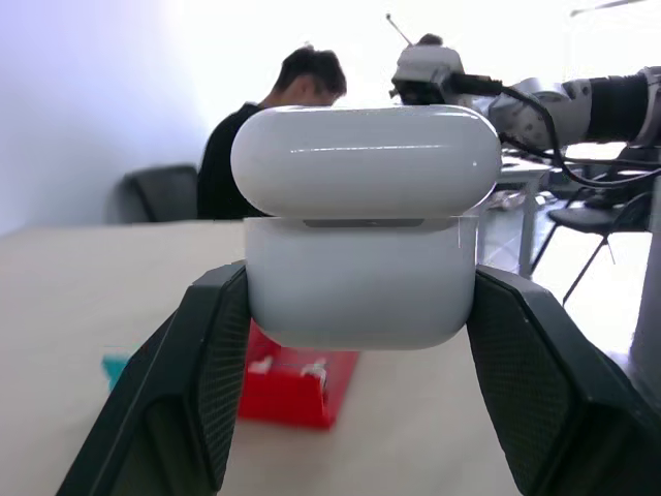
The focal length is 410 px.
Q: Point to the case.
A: (362, 233)
